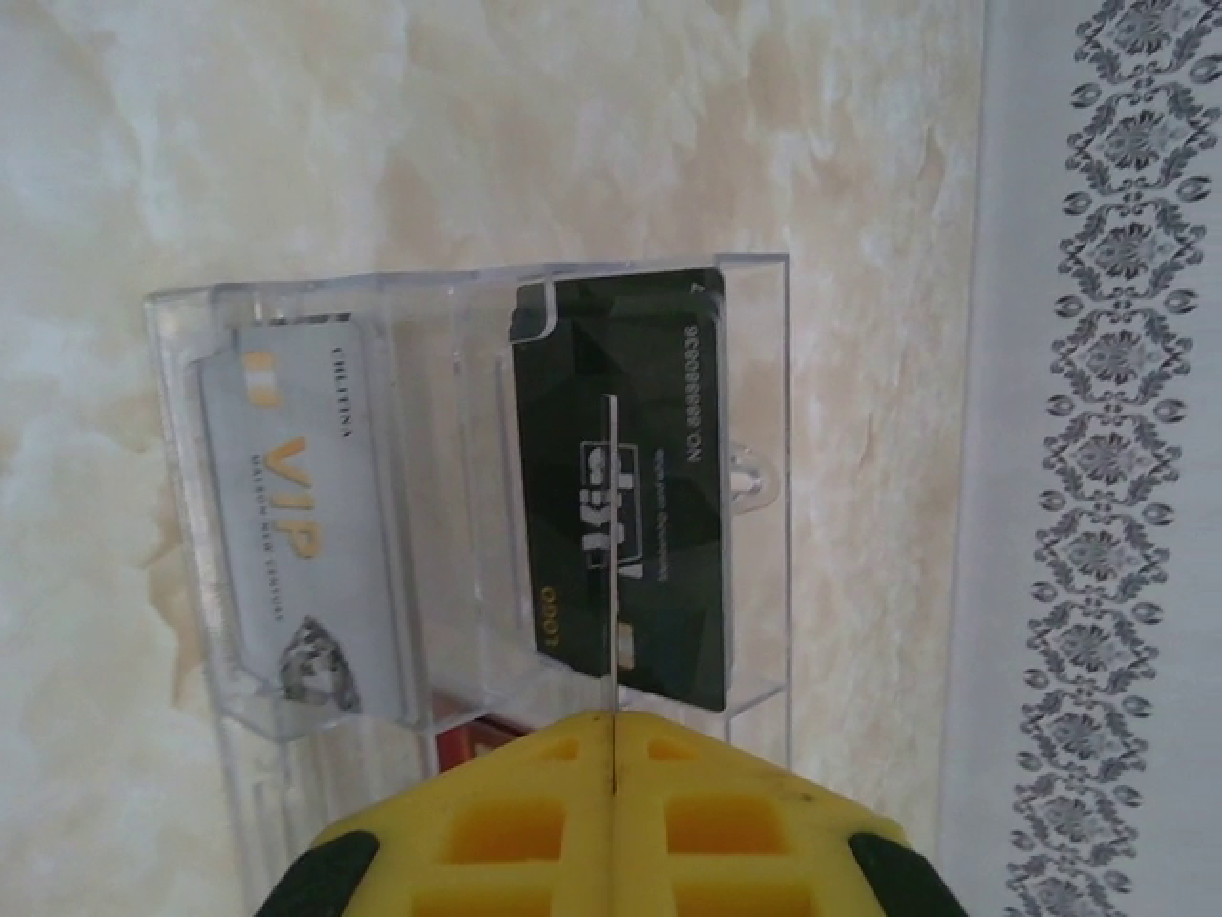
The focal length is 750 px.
* **the grey VIP credit card located at [287, 392] long side:** 84mm
* **length of the black credit card located at [634, 339]:** 91mm
